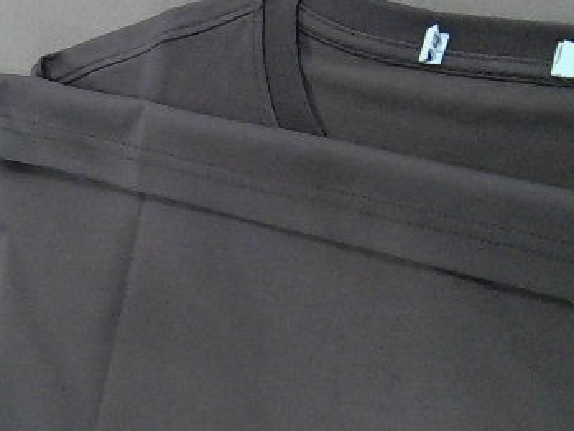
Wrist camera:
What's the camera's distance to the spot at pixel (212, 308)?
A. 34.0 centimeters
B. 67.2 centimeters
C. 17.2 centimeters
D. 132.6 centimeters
A
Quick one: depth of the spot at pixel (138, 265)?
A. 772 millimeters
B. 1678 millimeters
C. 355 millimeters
C
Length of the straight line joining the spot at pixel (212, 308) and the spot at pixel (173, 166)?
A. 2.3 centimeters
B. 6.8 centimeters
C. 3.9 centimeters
B
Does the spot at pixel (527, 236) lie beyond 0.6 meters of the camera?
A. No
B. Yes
A
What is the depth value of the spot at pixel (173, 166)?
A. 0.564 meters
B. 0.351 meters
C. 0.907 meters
B
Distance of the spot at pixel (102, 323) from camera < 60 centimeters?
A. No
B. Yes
B
